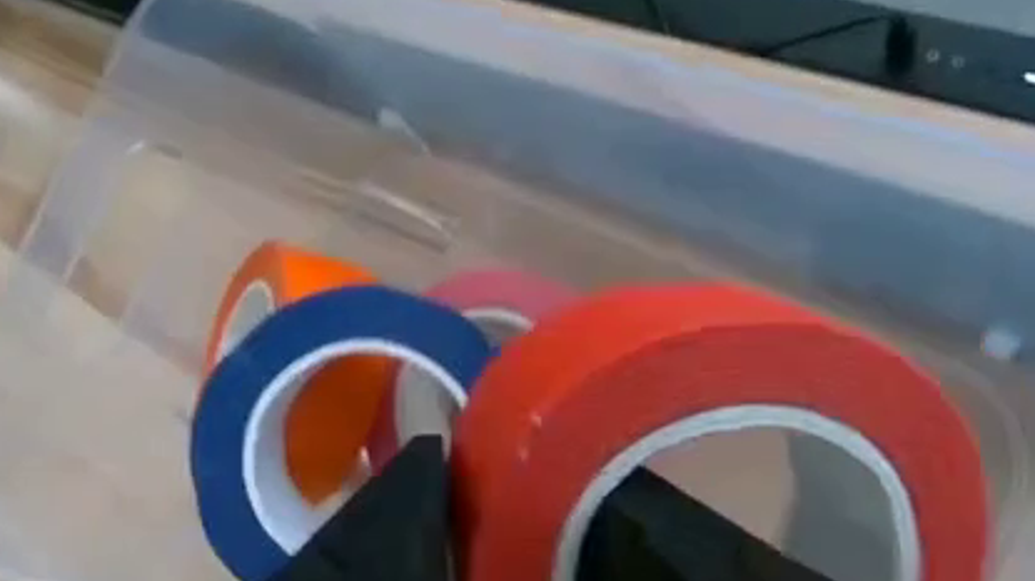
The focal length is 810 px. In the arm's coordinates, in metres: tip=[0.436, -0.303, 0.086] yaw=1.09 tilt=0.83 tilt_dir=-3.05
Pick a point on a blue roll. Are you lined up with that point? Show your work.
Blue roll: pixel (357, 317)
Spot straight below the gripper: (515, 464)
Offset right in the picture ~ -0.034 m
Offset up in the picture ~ 0.029 m
Picture right, in the arm's axes = (cos(yaw), sin(yaw)) = (cos(1.09), sin(1.09)) = (0.462, 0.887)
Picture up, in the arm's axes = (-sin(yaw), cos(yaw)) = (-0.887, 0.462)
Move = offset right * picture right + offset up * picture up = -0.034 * (0.462, 0.887) + 0.029 * (-0.887, 0.462) = (-0.041, -0.017) m
Target = tip + move = (0.436, -0.303) + (-0.041, -0.017) = (0.395, -0.320) m
Length of the move = sqrt((-0.041)**2 + (-0.017)**2) = 0.044 m
Lined up (within 0.02 m)? 0.044 >= 0.02, so no
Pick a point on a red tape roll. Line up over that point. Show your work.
Red tape roll: pixel (662, 365)
Spot straight below the gripper: (515, 464)
Offset right in the picture ~ 0.025 m
Offset up in the picture ~ 0.006 m
Picture right, in the arm's axes = (cos(yaw), sin(yaw)) = (cos(1.09), sin(1.09)) = (0.462, 0.887)
Picture up, in the arm's axes = (-sin(yaw), cos(yaw)) = (-0.887, 0.462)
Move = offset right * picture right + offset up * picture up = 0.025 * (0.462, 0.887) + 0.006 * (-0.887, 0.462) = (0.006, 0.025) m
Target = tip + move = (0.436, -0.303) + (0.006, 0.025) = (0.442, -0.278) m
Length of the move = sqrt(0.006**2 + 0.025**2) = 0.026 m
Lined up to begin with (within 0.02 m)? 0.026 >= 0.02, so no
